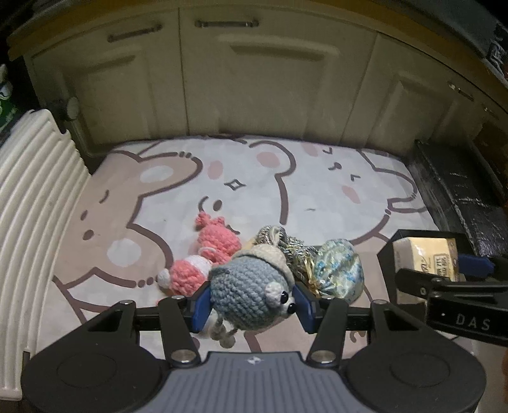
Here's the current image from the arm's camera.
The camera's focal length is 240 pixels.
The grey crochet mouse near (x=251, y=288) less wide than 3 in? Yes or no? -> yes
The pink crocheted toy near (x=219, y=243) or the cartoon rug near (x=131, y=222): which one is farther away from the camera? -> cartoon rug
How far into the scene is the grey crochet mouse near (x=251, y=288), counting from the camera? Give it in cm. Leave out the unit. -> 12.7
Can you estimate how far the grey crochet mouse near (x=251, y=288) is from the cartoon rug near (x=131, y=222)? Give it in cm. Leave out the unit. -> 30.7
